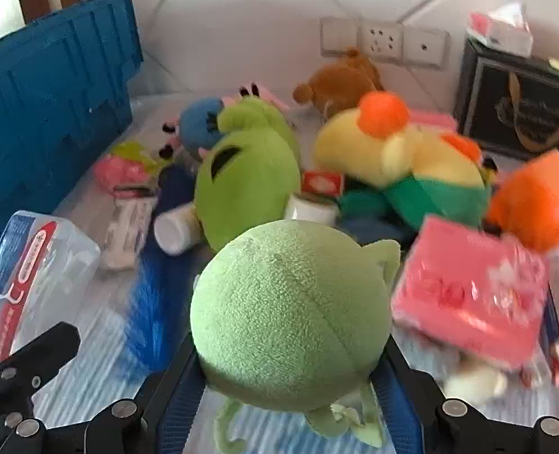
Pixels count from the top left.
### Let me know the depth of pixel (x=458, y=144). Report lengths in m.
0.283 meters

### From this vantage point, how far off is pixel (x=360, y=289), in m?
0.094 meters

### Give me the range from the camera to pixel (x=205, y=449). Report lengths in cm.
23.8 centimeters

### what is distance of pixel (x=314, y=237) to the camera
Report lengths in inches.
3.9 inches

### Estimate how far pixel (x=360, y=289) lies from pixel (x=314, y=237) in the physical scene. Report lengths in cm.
2.0 centimeters

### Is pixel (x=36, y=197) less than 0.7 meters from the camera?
Yes

